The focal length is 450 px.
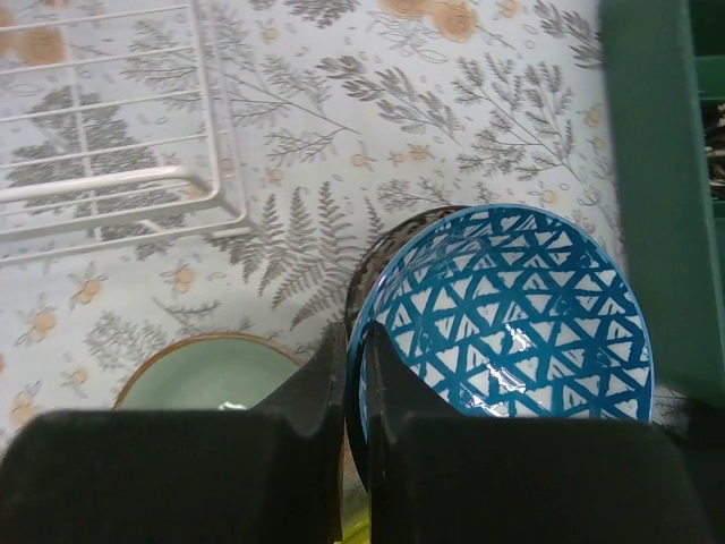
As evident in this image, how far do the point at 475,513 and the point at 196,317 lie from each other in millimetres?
286

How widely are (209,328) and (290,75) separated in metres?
0.180

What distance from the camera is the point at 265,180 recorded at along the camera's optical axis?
299 millimetres

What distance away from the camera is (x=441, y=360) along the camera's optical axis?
0.184 m

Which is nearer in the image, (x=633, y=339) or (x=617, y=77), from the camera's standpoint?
(x=633, y=339)

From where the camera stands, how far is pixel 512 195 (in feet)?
1.009

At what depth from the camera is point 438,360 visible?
7.24 inches

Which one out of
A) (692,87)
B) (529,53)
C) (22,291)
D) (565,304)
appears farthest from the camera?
(529,53)

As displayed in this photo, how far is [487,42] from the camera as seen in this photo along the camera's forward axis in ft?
1.028

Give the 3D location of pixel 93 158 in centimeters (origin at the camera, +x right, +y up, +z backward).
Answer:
(-17.9, 7.9, -29.3)

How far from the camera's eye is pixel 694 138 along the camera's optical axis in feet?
0.758

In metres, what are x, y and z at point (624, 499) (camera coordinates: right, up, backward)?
(0.018, -0.015, -0.030)

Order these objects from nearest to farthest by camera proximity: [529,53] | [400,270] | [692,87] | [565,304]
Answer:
[400,270] → [565,304] → [692,87] → [529,53]

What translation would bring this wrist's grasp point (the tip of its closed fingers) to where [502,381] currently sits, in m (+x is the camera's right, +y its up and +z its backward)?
(0.061, -0.025, -0.039)

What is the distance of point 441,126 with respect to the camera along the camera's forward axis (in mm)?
308

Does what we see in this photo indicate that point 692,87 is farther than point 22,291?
No

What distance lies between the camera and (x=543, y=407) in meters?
0.185

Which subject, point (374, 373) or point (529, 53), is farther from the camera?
point (529, 53)

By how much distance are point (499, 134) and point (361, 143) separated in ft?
0.316

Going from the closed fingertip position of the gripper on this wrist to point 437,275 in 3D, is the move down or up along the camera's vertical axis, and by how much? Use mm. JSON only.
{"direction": "up", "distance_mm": 20}

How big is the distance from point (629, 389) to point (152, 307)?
269mm

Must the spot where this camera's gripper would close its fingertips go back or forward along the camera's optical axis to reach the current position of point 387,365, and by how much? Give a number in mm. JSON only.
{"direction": "back", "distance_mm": 46}

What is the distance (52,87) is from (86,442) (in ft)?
1.147

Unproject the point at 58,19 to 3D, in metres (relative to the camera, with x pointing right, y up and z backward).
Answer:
(-0.205, 0.173, -0.297)

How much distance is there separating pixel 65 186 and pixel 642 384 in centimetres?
21.9

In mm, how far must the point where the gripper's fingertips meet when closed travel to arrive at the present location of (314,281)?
151

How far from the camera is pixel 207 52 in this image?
0.986 feet
